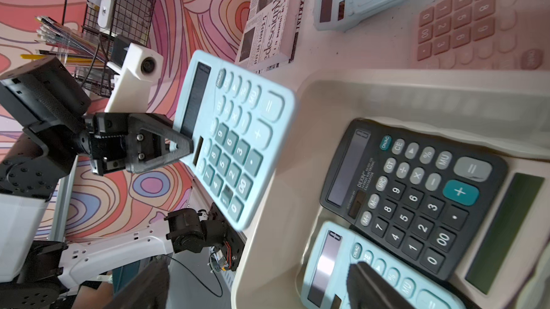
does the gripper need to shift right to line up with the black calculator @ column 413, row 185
Yes
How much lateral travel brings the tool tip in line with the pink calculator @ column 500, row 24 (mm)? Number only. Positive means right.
+229
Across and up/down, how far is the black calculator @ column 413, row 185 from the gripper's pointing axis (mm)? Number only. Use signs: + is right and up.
[+157, -36]
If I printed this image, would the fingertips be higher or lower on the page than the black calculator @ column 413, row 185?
Lower
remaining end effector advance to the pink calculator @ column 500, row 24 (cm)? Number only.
17.2
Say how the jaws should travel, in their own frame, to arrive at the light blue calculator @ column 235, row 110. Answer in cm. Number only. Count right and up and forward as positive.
[-2.7, +3.6, +13.2]
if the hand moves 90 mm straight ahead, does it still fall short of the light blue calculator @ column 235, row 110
Yes
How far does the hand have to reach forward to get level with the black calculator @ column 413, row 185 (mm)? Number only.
120
